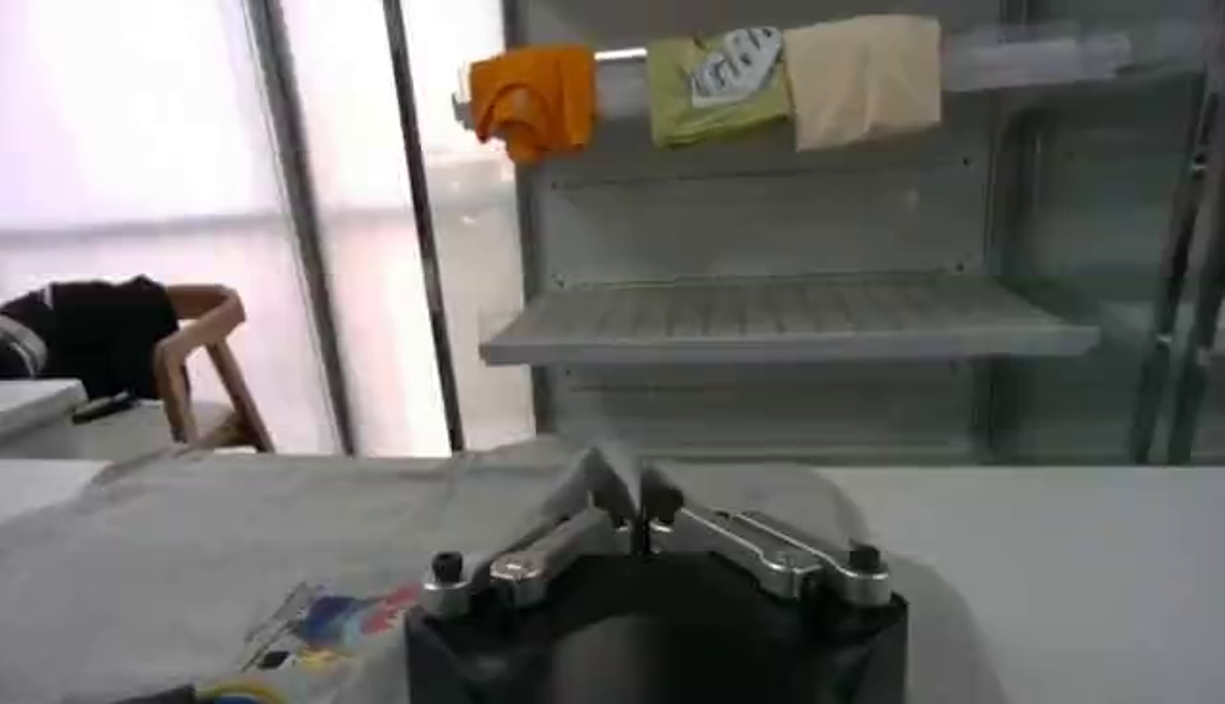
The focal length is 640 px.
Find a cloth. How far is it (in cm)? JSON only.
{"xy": [866, 60], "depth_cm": 81.8}
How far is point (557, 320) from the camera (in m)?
1.11
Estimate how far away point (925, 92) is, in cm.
81.5
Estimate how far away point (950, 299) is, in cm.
106.3
